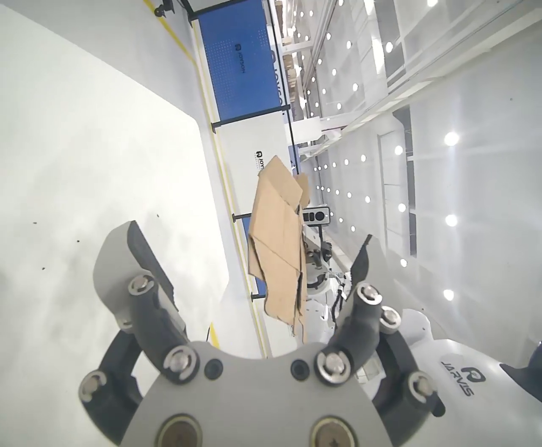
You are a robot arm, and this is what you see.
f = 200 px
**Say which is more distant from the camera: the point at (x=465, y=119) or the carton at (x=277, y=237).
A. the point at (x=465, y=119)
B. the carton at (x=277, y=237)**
A

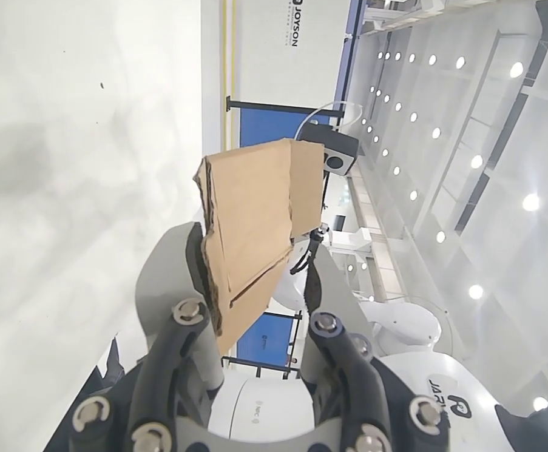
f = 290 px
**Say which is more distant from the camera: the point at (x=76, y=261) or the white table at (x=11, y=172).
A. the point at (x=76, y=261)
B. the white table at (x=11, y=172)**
A

